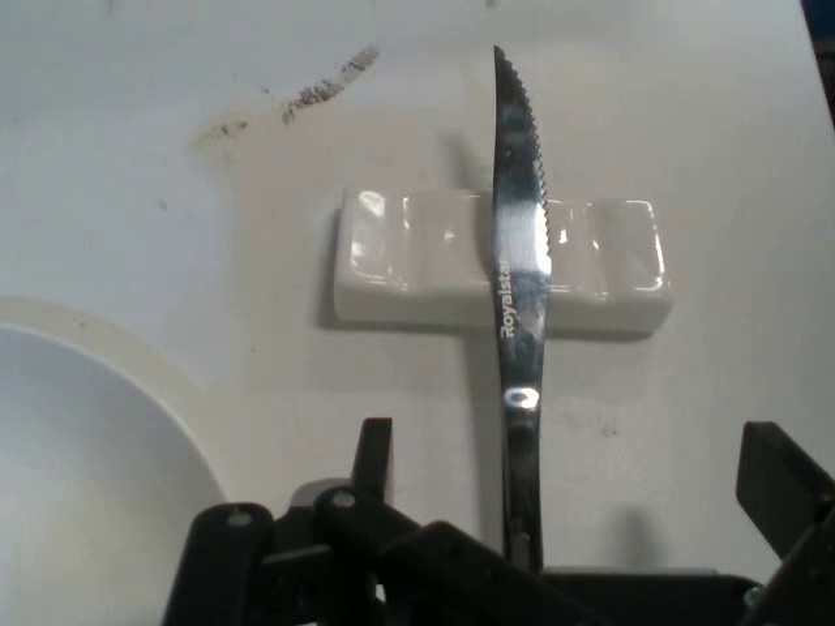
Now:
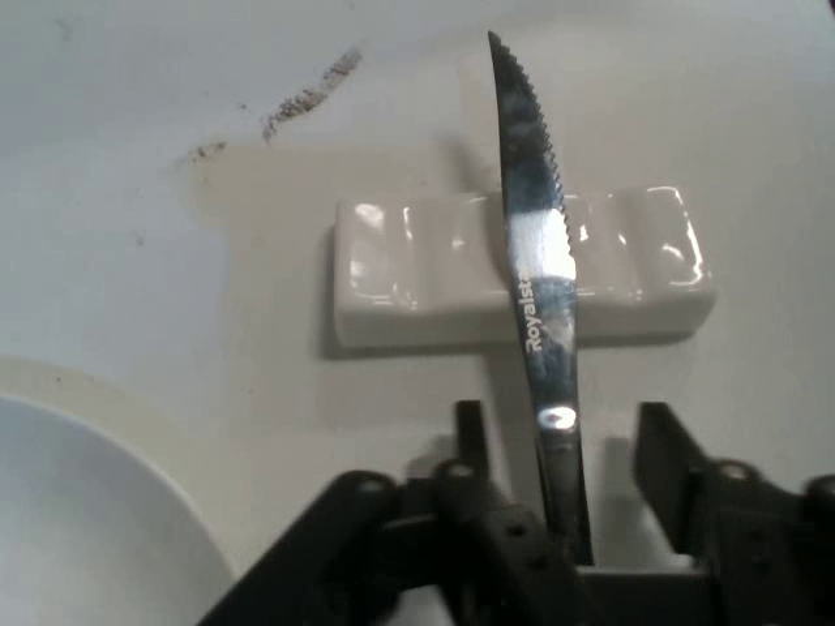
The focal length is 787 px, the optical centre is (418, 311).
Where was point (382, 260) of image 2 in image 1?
[381, 244]
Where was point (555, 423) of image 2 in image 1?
[520, 402]
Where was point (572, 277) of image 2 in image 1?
[547, 274]
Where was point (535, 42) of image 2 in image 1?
[538, 55]
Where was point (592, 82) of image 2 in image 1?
[587, 98]
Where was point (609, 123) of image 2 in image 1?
[598, 137]
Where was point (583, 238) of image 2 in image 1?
[563, 240]
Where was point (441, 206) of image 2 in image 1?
[438, 200]
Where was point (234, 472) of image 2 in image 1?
[232, 420]
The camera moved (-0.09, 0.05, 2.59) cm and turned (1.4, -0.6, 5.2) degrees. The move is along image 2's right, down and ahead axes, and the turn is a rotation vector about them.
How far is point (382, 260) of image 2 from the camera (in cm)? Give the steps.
In image 1: (381, 244)
Lens distortion: small
With the camera's turn undone = (381, 244) rotated by (-1.4, 0.6, -5.2) degrees = (384, 267)
Parallax in y = 267 - 260 = 7 px, too small to triangulate
Depth by eye ~ 22.1 cm
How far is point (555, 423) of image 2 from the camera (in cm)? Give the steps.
In image 1: (520, 402)
Lens distortion: small
With the camera's turn undone = (520, 402) rotated by (-1.4, 0.6, -5.2) degrees = (537, 412)
Parallax in x = 537 - 555 = -18 px
Pixels from centre = 537 - 418 = 119 px
Depth = (focal length * move right - pixels from centre * move ahead) / parallax = (787 * (-0.09) - 119 * 2.59) / (-18) = (-70.83 - 308.21) / (-18) = -379.04 / (-18) = 21.1 cm
